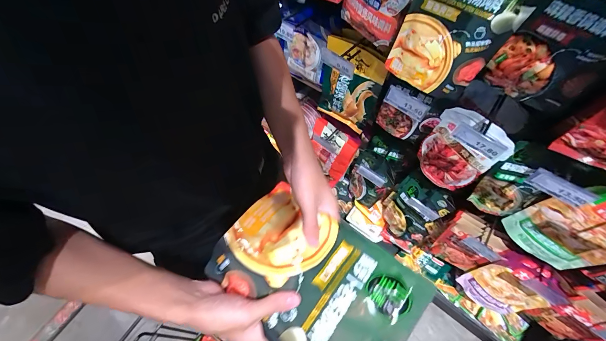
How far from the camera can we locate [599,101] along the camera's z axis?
0.451m

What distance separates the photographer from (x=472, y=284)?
3.199 feet

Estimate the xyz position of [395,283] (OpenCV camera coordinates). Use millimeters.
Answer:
(114, 138, 319)

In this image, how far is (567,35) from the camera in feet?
1.381

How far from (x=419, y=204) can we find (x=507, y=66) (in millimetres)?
476

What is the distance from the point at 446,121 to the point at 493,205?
0.923 ft

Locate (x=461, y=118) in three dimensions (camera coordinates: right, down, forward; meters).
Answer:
(0.397, -0.131, 0.651)

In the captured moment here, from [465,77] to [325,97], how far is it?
0.467 metres

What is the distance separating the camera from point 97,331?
3.977ft

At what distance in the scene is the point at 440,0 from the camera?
0.463 m

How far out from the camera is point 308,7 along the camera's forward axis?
0.733 metres

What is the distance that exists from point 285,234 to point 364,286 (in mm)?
122

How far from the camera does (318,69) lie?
0.854 m

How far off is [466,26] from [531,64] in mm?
140

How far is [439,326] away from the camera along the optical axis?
116.4 centimetres

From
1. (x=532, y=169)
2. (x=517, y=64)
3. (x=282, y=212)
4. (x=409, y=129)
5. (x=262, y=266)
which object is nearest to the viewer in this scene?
(x=262, y=266)

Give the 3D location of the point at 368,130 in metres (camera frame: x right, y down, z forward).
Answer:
(0.245, -0.149, 0.974)

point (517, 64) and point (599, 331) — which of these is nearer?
point (517, 64)

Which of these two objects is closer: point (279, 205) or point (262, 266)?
point (262, 266)

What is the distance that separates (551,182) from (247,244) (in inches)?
23.27

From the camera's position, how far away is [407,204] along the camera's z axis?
3.125 feet

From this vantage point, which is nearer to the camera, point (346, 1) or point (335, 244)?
point (335, 244)

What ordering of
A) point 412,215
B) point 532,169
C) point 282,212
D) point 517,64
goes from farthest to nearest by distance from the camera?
point 412,215, point 532,169, point 517,64, point 282,212
